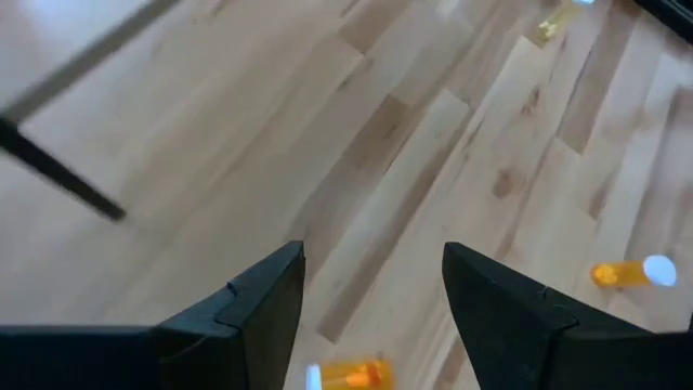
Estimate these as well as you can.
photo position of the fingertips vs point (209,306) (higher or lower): higher
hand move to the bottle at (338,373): 2 cm to the left, 17 cm down, 12 cm forward
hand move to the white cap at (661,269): 26 cm to the right, 11 cm down, 17 cm forward
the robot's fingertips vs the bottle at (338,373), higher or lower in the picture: higher
